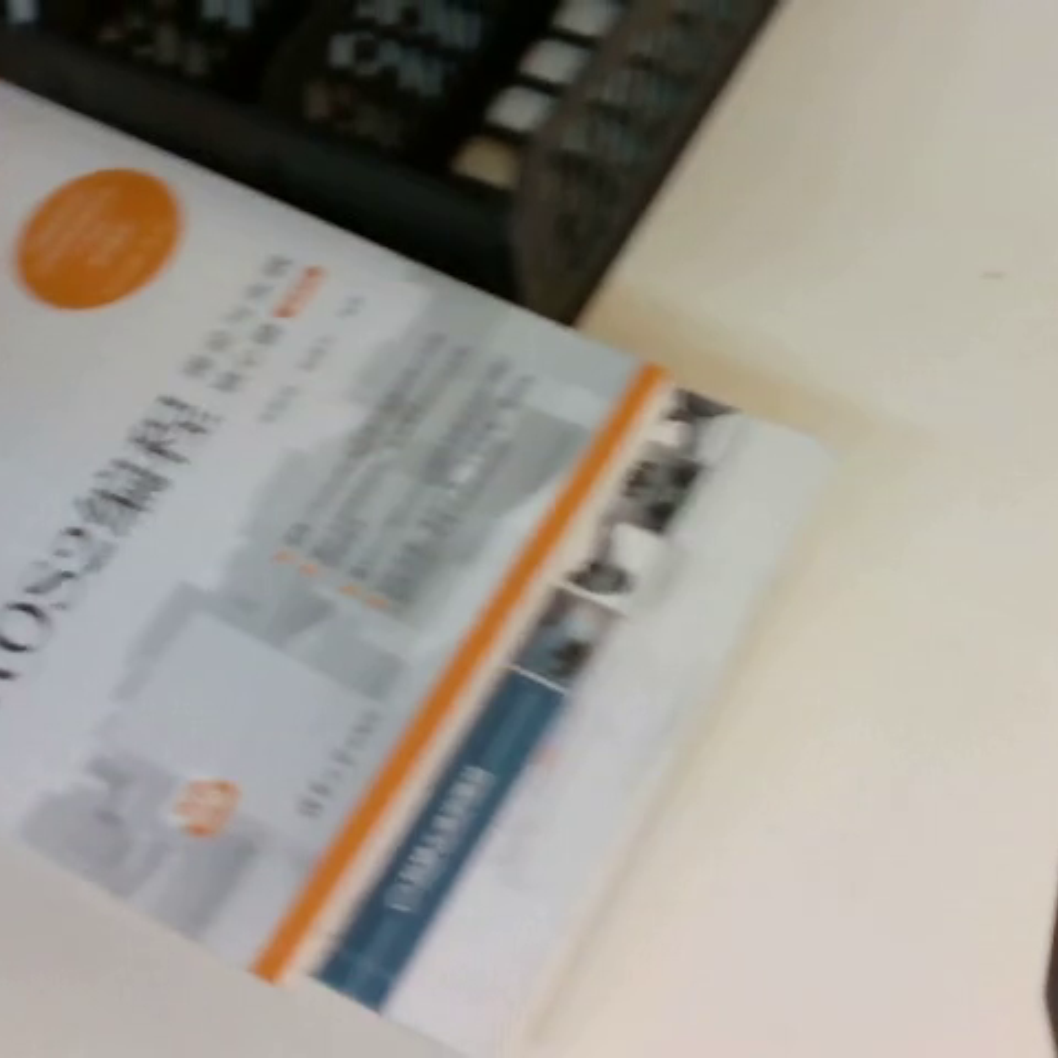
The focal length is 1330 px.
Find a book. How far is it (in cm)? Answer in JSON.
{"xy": [349, 583], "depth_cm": 38.0}
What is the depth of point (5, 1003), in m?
0.381
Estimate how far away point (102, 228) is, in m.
0.424
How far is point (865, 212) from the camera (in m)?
0.480
